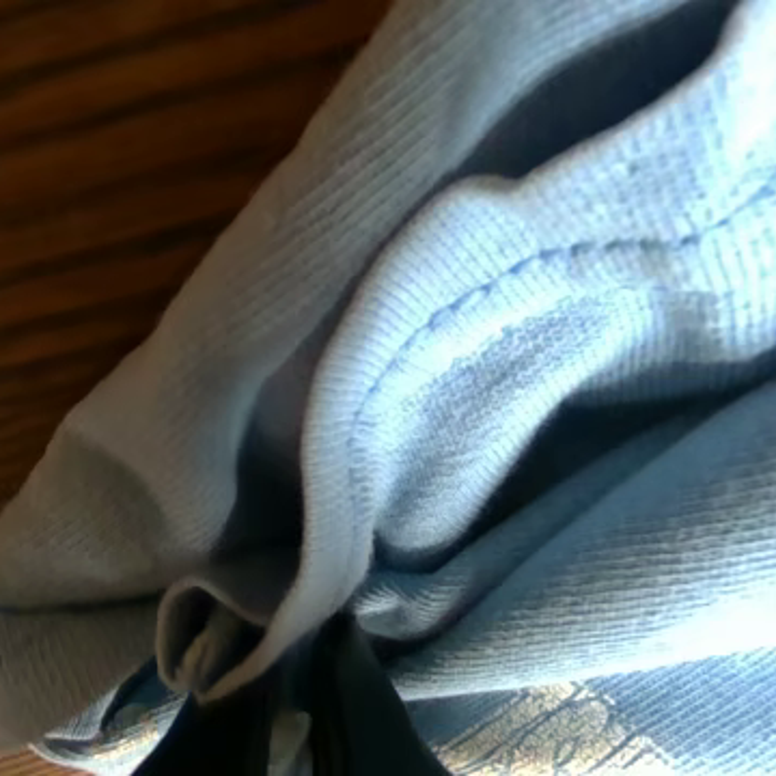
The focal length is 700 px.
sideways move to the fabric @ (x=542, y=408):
Right: 1.1 inches.
